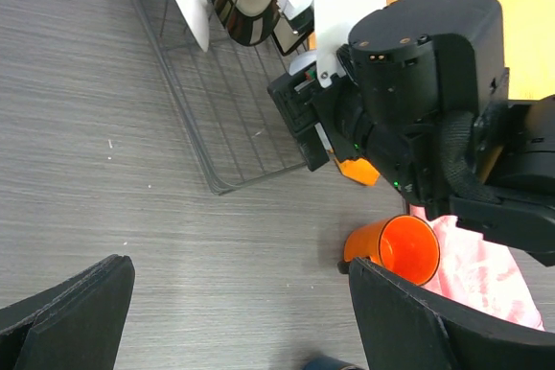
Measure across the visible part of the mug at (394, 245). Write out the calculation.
Real size ≈ 11.1 cm
Edges: (349, 234), (439, 256)
Size in pixels = √((439 - 349)² + (256 - 234)²) = 93 px
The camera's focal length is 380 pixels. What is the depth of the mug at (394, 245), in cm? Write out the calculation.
Distance from the camera = focal length · real size / size in pixels = 380 · 11.1 / 93 = 45.4 cm
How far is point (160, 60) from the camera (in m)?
0.477
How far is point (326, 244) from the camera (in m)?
0.505
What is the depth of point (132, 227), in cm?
43.2
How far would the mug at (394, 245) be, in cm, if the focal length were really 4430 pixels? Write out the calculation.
Distance from the camera = focal length · real size / size in pixels = 4430 · 11.1 / 93 = 528.7 cm
